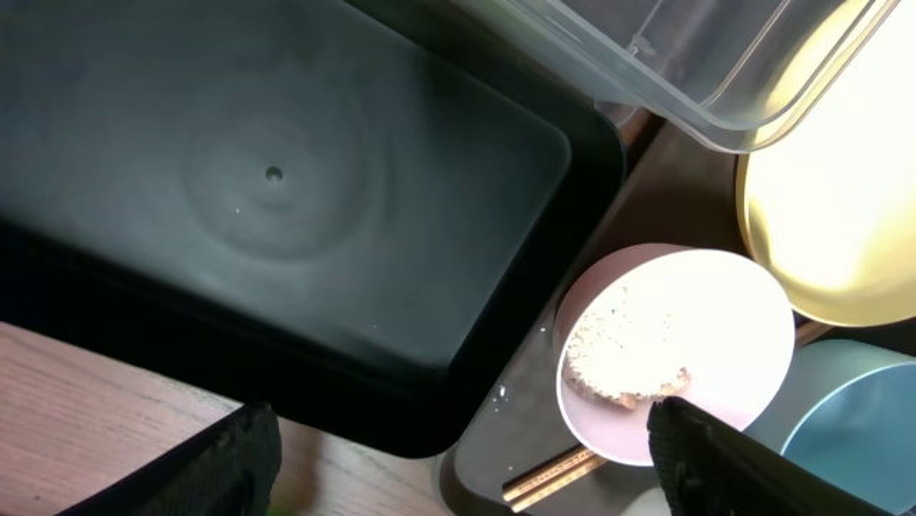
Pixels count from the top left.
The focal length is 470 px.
Prompt: How far to the left or right of where the gripper is pointing is the black tray @ <272, 215> in centimeters? Number only. Use signs: + is right.
Response: -9.1

Prompt: Does the whitish-pink bowl @ <730, 323> sit on the left-hand side of the gripper in this picture? Write 1 for yes and 0 for no.
Response: 0

Prompt: At what distance from the camera does the black tray @ <272, 215> appear in centimeters? Number only.
Response: 22.5

